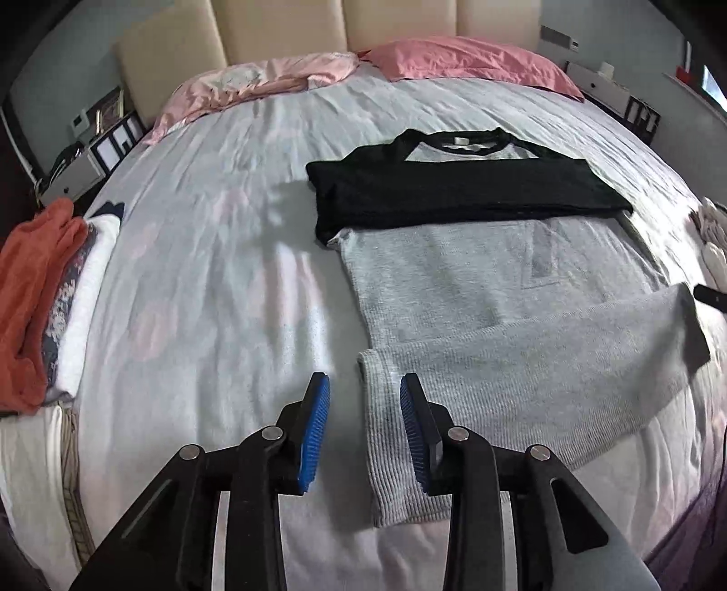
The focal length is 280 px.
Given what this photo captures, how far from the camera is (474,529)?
0.041m

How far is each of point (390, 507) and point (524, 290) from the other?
0.183 m

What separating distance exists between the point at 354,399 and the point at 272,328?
0.082 m

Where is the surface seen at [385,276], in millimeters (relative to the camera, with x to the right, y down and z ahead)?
(17, -24, 213)

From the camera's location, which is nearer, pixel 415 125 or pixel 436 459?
pixel 436 459

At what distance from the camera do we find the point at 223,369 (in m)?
0.187

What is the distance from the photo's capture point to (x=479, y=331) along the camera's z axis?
175 mm

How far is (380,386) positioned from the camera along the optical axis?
15.2 cm

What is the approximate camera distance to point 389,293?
0.675ft

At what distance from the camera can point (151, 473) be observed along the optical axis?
0.143 meters

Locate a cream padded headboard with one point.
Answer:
[282,27]

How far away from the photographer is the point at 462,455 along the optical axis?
0.067 meters

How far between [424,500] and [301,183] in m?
0.328

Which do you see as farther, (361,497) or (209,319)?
(209,319)

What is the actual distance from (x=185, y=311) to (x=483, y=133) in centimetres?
43.6

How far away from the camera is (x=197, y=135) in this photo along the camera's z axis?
0.481m

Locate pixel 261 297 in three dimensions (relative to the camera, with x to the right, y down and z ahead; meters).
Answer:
(-0.084, -0.009, 0.218)

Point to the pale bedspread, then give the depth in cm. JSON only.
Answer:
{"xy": [204, 272], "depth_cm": 24.2}

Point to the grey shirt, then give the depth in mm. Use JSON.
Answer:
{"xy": [454, 291], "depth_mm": 202}

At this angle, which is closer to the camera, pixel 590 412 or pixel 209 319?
pixel 590 412
